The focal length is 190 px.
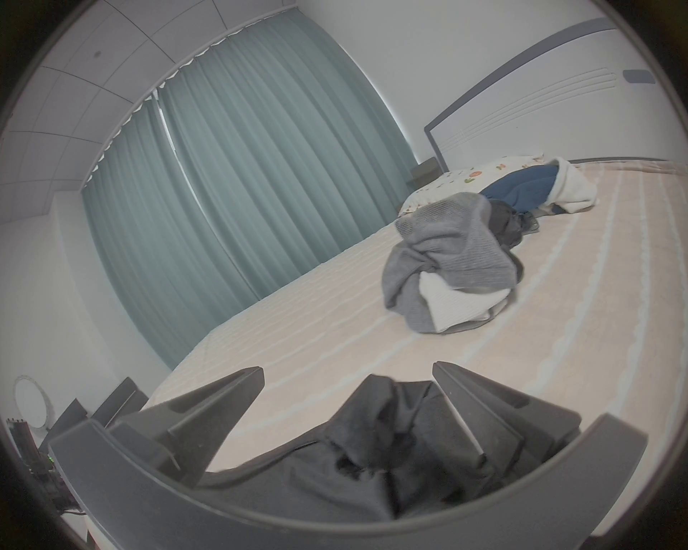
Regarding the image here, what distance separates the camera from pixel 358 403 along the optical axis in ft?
0.45

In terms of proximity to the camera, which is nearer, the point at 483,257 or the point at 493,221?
the point at 483,257

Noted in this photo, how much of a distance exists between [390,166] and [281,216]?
956mm

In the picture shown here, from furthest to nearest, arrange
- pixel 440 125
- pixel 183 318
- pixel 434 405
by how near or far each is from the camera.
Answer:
pixel 183 318
pixel 440 125
pixel 434 405

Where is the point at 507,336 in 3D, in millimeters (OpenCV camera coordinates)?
(173, 64, 151)

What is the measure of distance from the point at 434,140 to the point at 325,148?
2.516 feet

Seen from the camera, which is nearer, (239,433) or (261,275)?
(239,433)

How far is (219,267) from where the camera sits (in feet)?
4.44

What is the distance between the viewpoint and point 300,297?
27.75 inches

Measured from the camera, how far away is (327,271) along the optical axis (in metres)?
0.84

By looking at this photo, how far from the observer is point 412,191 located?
1.42 m

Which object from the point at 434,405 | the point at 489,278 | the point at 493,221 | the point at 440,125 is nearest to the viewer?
the point at 434,405

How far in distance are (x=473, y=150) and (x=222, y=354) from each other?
1.48 meters

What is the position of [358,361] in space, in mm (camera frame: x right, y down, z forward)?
(21, 122, 246)

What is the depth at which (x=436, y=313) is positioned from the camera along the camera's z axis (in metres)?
0.21

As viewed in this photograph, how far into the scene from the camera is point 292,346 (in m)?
0.39

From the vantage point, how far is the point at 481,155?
713 mm

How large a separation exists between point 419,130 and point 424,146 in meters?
0.13

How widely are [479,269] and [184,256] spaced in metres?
1.89

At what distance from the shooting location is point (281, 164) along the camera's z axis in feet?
4.00

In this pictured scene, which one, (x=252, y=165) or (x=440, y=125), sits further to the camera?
(x=252, y=165)

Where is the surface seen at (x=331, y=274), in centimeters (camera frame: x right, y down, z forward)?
(-4.6, -0.2, 75.5)

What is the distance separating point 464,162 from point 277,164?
4.132 feet
